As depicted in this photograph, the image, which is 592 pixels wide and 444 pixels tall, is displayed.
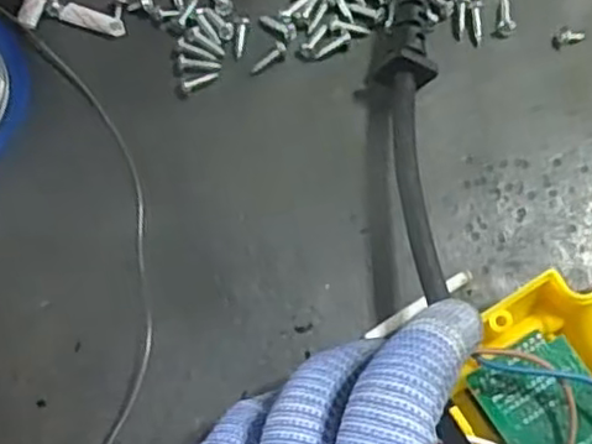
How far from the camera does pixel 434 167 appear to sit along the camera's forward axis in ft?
0.861

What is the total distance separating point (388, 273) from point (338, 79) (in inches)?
2.81

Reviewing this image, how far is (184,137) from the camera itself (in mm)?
268

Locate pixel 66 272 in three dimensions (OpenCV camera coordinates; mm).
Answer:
(-77, 18, 255)

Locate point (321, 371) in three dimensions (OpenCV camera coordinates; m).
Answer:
(0.007, 0.040, 0.200)

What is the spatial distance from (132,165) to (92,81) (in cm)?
3.4

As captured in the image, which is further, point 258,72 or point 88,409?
point 258,72

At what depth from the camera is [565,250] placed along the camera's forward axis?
25.3 centimetres

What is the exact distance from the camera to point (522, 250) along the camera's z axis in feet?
0.834

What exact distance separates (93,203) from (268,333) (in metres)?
0.074

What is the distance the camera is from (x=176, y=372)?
24.4cm

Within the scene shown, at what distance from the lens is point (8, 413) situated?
24.1 centimetres

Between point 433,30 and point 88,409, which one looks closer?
point 88,409

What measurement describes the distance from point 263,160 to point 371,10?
6.5 centimetres

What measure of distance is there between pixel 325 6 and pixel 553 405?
15.5 centimetres

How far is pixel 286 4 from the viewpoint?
27.7 centimetres

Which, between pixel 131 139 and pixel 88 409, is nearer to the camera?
pixel 88 409

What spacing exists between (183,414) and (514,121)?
0.151 meters

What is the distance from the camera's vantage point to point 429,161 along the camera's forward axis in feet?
0.863

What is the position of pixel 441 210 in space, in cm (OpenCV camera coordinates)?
(5.0, -0.3, 25.8)

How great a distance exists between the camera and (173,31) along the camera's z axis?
0.276 metres
